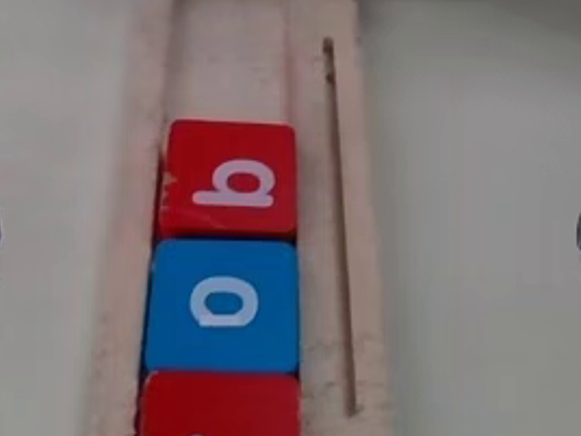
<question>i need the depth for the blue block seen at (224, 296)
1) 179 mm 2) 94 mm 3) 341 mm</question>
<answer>1) 179 mm</answer>
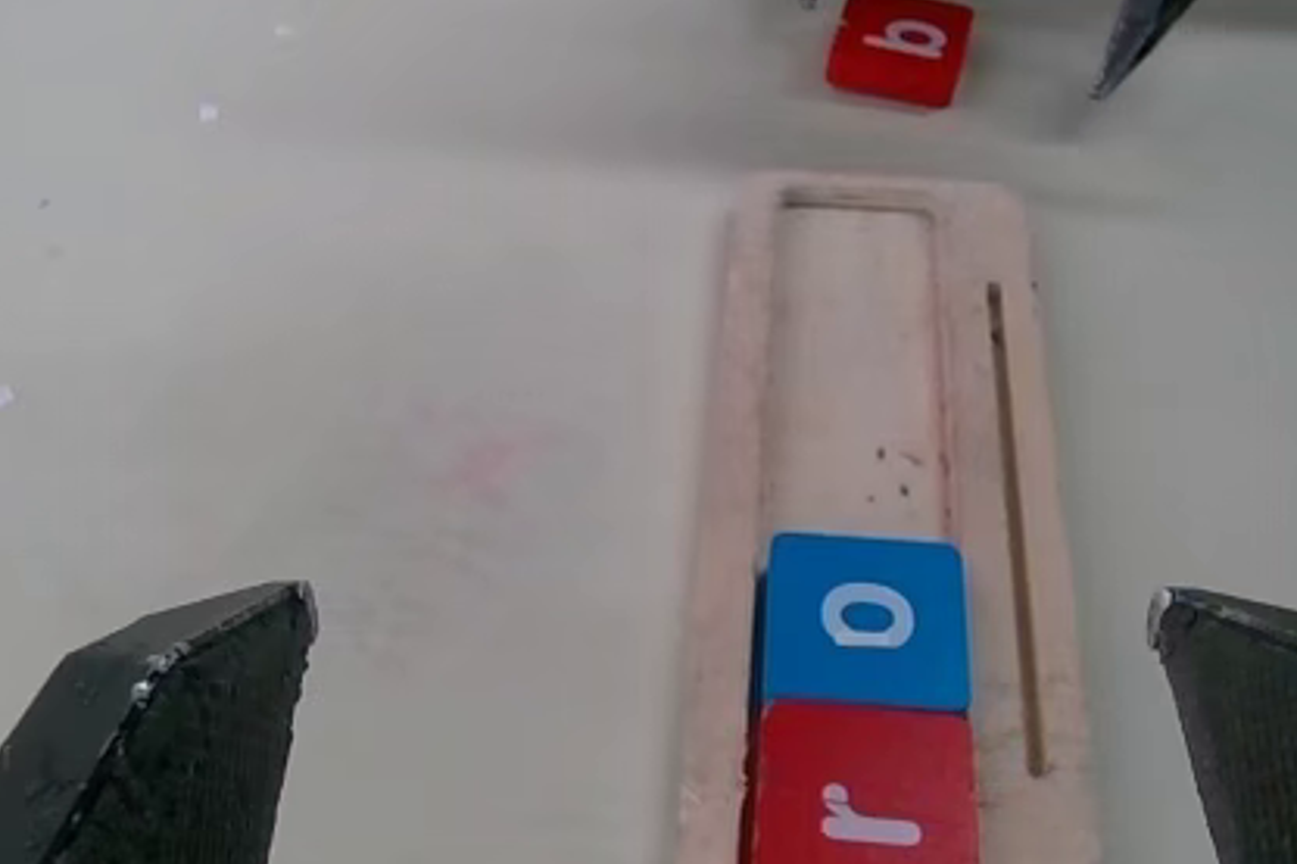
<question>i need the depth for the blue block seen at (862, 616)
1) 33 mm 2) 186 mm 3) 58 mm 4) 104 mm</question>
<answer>2) 186 mm</answer>
